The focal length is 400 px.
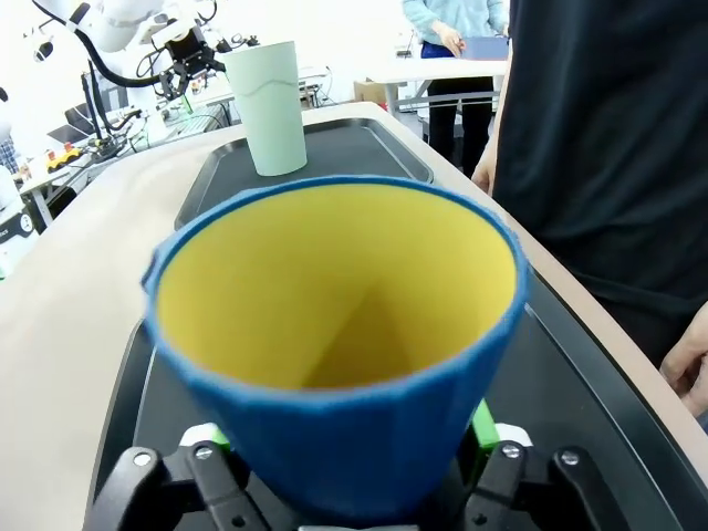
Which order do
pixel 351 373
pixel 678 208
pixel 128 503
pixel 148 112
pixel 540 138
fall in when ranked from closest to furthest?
pixel 128 503
pixel 351 373
pixel 678 208
pixel 540 138
pixel 148 112

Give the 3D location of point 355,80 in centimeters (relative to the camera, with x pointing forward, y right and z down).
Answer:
(446.9, 1.2, -236.2)

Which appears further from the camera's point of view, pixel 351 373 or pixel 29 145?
pixel 29 145

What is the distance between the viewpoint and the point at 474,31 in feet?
4.987

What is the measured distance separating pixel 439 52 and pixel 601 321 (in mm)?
1748

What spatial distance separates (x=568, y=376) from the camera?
0.613ft

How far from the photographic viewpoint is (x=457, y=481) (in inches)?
5.86

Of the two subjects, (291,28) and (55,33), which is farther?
(291,28)

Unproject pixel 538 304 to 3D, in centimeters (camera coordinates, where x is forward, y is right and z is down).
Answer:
(22.9, 11.3, 1.8)

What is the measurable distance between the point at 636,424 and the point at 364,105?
29.96 inches

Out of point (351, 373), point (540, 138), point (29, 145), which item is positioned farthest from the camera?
point (29, 145)

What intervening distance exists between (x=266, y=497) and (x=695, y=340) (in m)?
0.325

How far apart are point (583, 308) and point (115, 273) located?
0.396 metres

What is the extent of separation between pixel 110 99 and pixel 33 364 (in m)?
2.519

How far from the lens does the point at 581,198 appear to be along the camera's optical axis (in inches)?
12.57

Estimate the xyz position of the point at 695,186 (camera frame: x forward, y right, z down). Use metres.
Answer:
(0.226, 0.268, -0.070)

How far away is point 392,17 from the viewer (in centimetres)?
424.8

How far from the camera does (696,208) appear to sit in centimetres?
22.9

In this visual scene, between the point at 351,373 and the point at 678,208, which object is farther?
the point at 678,208

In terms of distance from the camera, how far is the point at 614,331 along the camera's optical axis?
0.209 meters

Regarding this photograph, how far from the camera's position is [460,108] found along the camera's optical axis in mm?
1793

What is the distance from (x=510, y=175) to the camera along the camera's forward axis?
0.400 m

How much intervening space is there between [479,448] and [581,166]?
30.7cm
